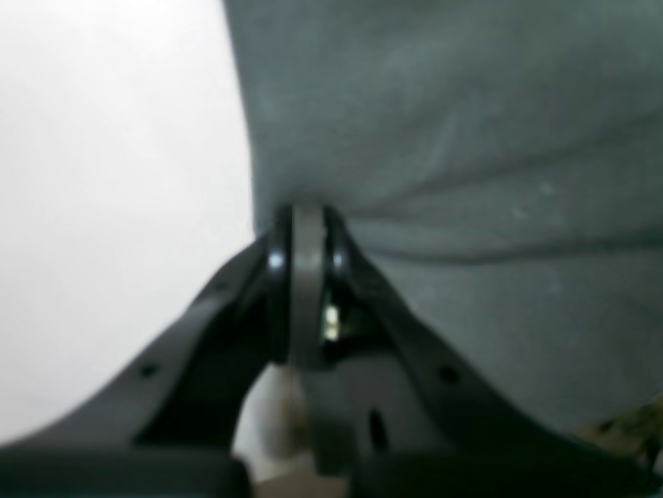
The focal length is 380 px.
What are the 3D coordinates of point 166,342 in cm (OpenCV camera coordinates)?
(-3.1, 1.7, 6.7)

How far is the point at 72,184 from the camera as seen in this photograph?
3.93 inches

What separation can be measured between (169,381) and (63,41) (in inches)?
3.65

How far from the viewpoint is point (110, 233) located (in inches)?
4.14

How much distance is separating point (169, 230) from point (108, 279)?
0.080 ft

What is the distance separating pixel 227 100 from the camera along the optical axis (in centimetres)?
10.2

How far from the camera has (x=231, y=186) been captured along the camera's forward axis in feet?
0.356

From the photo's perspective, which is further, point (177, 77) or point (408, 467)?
point (177, 77)

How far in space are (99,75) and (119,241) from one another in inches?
1.79

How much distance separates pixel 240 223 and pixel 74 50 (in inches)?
2.45

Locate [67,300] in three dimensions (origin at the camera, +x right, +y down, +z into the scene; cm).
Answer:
(-8.1, 1.6, 10.7)

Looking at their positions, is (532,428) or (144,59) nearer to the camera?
(532,428)

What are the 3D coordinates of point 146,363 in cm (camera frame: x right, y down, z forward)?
(-3.2, 2.0, 6.2)

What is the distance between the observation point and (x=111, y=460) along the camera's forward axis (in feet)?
0.125

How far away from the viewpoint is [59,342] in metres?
0.110

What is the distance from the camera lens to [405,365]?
0.217ft

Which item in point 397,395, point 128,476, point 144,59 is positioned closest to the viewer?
point 128,476

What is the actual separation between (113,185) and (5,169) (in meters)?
0.029

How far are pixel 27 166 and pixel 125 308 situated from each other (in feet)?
0.158

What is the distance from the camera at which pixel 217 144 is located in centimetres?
10.5

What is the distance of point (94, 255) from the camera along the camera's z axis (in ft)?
0.348

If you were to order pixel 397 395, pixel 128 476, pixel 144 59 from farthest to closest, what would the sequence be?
pixel 144 59
pixel 397 395
pixel 128 476

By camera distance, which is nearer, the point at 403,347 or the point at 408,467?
the point at 408,467
